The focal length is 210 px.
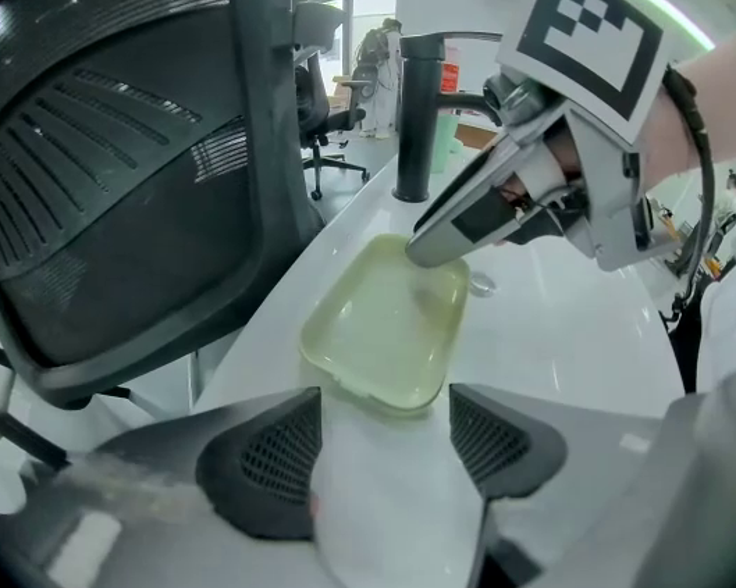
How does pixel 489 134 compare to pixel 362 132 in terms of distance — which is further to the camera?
pixel 362 132

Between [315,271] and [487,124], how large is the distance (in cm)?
138.9

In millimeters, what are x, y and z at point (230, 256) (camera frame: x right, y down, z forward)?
(-107, -28, 146)

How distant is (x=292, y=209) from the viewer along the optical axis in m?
0.15

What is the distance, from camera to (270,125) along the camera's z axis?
11.6cm

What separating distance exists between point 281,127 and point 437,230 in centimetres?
13.6

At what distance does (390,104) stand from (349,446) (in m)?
2.97

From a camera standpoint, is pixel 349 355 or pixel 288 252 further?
pixel 288 252

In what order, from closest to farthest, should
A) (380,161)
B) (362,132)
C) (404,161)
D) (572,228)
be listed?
(572,228) → (404,161) → (380,161) → (362,132)

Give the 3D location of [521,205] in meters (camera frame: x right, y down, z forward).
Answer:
(0.077, -0.045, 0.085)

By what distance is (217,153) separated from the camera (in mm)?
118

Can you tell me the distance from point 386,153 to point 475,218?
2.08 m

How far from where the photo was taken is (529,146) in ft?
0.20

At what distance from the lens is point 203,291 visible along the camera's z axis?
0.478 ft

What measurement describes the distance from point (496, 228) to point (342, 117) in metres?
1.22

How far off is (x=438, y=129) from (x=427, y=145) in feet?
0.36

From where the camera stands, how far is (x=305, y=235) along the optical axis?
0.17m

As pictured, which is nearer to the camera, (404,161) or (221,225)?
(221,225)

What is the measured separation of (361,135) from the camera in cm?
214.0

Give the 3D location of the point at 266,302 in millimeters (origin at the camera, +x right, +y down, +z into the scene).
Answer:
(-67, 6, 131)

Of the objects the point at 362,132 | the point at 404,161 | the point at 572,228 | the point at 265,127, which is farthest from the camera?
the point at 362,132

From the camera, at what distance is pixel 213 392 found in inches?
3.80

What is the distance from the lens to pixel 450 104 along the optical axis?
0.15m
